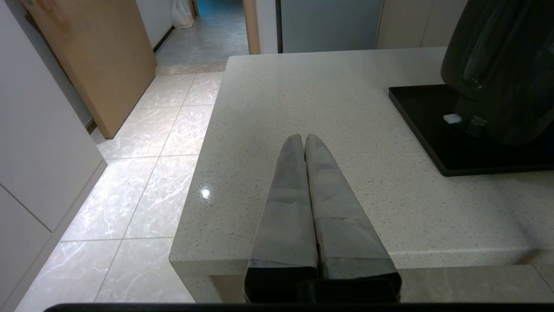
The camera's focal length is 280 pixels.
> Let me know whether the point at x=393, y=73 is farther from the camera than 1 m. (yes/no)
No
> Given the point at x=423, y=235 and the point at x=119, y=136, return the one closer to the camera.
point at x=423, y=235
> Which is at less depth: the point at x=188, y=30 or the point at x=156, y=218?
point at x=156, y=218
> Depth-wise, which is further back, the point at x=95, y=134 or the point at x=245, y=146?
point at x=95, y=134
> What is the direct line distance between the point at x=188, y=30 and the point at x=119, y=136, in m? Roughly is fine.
2.5
